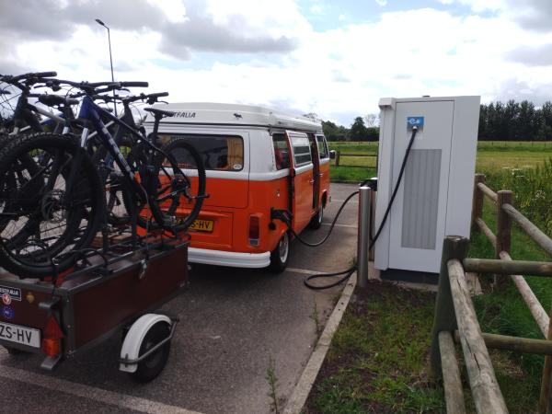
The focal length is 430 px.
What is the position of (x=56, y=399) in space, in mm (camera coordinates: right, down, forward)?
(-1634, 1436, 3217)

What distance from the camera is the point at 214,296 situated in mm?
5234

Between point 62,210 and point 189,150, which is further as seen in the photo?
point 189,150

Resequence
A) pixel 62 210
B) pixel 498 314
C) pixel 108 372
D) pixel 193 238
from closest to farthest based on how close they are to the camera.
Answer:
pixel 62 210, pixel 108 372, pixel 498 314, pixel 193 238

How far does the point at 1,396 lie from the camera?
3.24m

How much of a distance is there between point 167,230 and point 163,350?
1153mm

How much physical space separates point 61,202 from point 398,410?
8.94 ft

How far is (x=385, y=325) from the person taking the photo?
4.23 metres

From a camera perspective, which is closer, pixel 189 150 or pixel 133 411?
pixel 133 411

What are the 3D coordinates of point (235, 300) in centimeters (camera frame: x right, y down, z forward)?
(-48, 111, 514)

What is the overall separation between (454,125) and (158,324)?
3.72 metres

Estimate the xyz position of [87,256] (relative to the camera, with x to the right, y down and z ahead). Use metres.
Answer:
(-1.40, 0.37, 3.22)

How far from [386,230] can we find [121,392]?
339 centimetres

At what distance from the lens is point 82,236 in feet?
10.5

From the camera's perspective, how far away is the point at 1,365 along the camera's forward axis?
12.0 feet

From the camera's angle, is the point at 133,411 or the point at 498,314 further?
the point at 498,314

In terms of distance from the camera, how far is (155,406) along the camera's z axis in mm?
3154

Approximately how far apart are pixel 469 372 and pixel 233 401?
2061 mm

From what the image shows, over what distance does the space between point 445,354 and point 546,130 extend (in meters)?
88.4

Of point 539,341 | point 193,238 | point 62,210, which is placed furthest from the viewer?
point 193,238

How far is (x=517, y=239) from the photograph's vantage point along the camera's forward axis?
7.36 m

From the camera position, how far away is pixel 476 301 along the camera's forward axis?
4.59m

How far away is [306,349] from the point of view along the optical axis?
401cm
